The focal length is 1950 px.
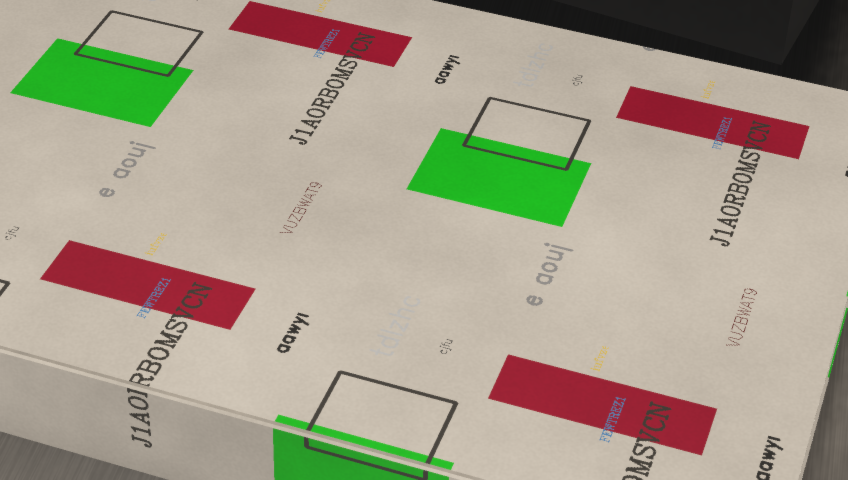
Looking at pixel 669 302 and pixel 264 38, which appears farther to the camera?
pixel 264 38

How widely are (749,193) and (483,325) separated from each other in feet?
0.26

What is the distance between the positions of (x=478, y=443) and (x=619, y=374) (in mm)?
37

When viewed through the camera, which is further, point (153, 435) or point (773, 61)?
point (773, 61)

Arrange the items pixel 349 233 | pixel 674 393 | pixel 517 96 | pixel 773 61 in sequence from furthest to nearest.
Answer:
1. pixel 773 61
2. pixel 517 96
3. pixel 349 233
4. pixel 674 393

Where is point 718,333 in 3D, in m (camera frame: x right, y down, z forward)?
(0.065, 0.021, 0.429)

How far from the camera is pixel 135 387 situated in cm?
41.2

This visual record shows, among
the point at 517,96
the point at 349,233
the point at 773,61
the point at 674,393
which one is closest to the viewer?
the point at 674,393

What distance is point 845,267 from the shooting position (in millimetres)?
447

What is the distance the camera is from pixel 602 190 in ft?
1.53

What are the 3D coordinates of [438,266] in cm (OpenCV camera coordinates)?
(0.3, 0.6, 44.3)

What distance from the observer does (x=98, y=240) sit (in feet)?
1.46

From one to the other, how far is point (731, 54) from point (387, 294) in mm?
167

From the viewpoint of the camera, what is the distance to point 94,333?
0.42 metres

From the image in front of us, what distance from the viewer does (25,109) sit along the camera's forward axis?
1.584ft

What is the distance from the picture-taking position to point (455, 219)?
0.46 m

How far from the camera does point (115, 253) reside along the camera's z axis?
44.3cm

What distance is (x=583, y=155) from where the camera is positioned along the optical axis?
475mm

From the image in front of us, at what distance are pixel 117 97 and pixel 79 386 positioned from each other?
9.7 cm

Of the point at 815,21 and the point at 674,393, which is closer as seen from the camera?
the point at 674,393

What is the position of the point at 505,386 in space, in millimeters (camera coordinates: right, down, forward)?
(17, 31, 414)

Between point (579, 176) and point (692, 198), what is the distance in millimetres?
27

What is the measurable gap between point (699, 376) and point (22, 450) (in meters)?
0.15
